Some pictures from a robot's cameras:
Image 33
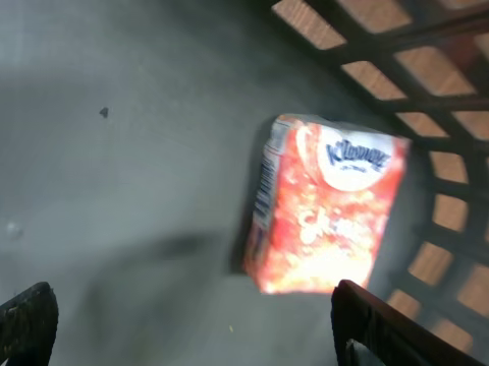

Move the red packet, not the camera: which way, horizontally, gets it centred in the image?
Left
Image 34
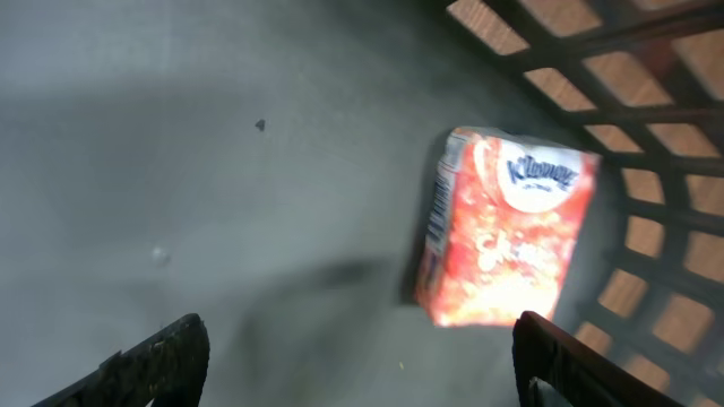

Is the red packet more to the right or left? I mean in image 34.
Right
